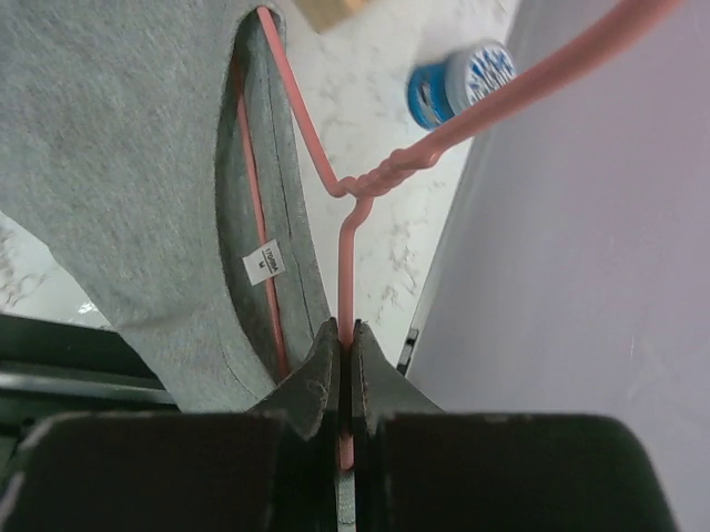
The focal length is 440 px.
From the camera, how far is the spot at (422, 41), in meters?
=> approx. 0.383 m
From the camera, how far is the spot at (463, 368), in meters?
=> approx. 0.453 m
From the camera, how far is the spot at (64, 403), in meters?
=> approx. 0.282 m
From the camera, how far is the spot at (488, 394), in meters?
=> approx. 0.426 m
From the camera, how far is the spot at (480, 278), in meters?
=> approx. 0.468 m
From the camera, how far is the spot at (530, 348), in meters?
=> approx. 0.404 m
